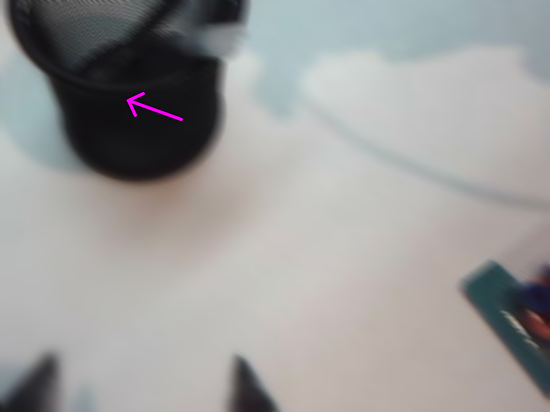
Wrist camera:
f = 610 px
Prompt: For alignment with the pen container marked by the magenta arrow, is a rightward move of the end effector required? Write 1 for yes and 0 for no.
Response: 0

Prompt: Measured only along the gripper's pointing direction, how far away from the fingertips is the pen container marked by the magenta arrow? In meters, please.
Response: The pen container marked by the magenta arrow: 0.136 m.

